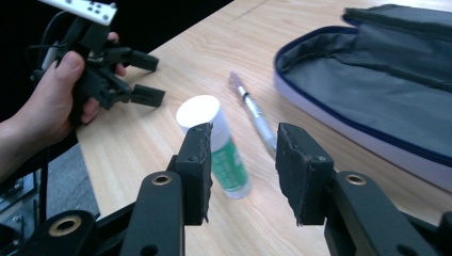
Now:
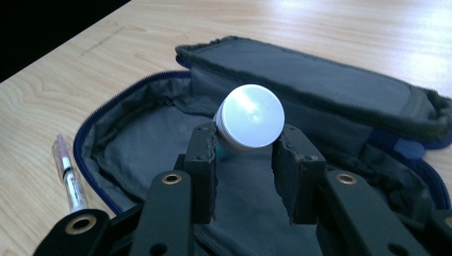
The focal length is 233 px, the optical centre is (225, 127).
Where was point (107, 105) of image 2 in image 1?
[291, 45]
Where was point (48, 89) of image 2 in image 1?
[211, 43]
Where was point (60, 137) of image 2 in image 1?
[232, 73]
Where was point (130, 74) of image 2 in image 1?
[282, 35]
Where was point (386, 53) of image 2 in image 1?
out of view
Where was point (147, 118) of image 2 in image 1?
[311, 64]
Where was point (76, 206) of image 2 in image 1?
[257, 117]
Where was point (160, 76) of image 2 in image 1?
[331, 29]
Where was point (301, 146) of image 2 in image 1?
on the gripper
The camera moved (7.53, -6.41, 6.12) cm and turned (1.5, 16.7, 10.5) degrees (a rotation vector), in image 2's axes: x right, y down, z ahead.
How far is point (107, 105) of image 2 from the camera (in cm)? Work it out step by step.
Same point in image 1: (291, 45)
Lens distortion: small
Without the rotation = (291, 45) rotated by (-1.5, -16.7, -10.5) degrees = (207, 50)
Disparity in x = 207 - 107 = 100 px
Pixels from centre = 207 - 225 = -18 px
Depth = (focal length · move right - pixels from centre · move ahead) / disparity = (233 · 7.53 - (-18) · 6.12) / 100 = (1754.49 - (-110.16)) / 100 = 1864.65 / 100 = 18.6 cm
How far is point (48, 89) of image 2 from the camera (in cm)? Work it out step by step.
Same point in image 1: (211, 43)
Lens distortion: small
Without the rotation = (211, 43) rotated by (-1.5, -16.7, -10.5) degrees = (124, 55)
Disparity in x = 124 - 48 = 76 px
Pixels from centre = 124 - 225 = -101 px
Depth = (focal length · move right - pixels from centre · move ahead) / disparity = (233 · 7.53 - (-101) · 6.12) / 76 = (1754.49 - (-618.12)) / 76 = 2372.61 / 76 = 31.2 cm
